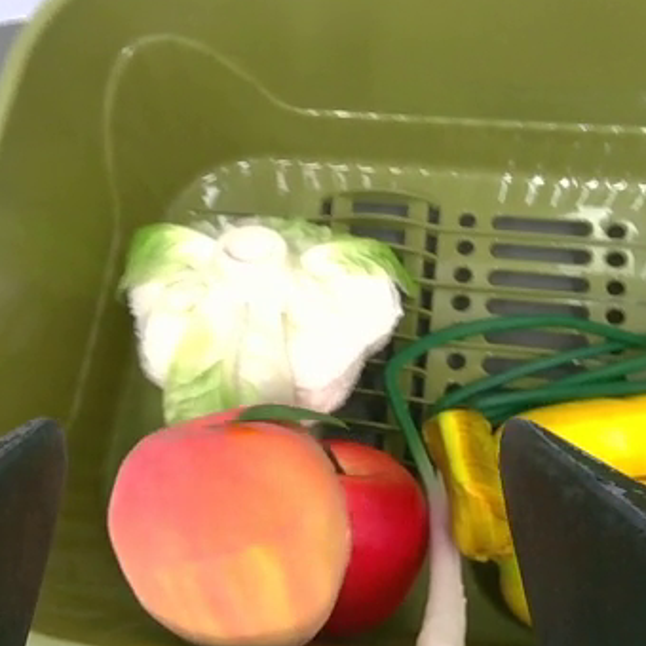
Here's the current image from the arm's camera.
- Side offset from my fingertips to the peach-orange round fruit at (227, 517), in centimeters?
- Left 1.8 cm
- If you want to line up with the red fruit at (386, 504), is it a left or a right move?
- Right
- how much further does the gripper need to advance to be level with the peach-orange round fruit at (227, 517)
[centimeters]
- 2.3 cm
